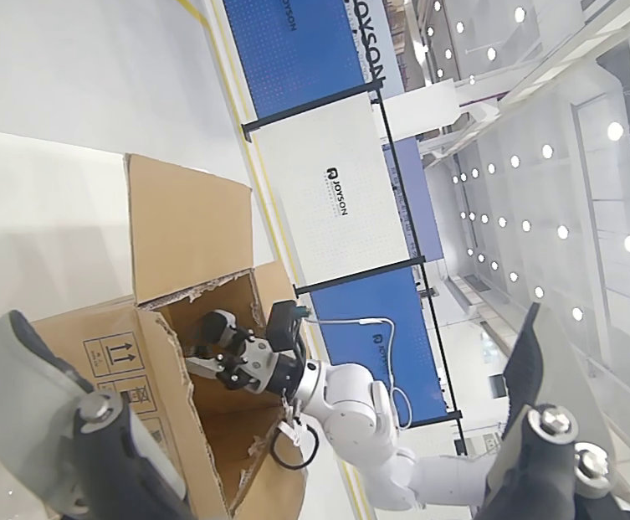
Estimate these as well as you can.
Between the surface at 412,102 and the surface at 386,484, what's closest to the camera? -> the surface at 386,484
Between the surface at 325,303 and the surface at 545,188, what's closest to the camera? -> the surface at 325,303
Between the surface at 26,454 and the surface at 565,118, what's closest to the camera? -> the surface at 26,454
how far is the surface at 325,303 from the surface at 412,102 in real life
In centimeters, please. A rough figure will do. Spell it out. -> three hundred sixty-one centimetres
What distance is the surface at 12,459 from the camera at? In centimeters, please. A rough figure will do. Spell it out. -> eight centimetres
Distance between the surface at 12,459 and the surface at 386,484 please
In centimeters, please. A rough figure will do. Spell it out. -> sixty-two centimetres
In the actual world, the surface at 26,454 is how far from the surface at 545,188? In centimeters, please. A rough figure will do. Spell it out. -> seven hundred thirty-five centimetres
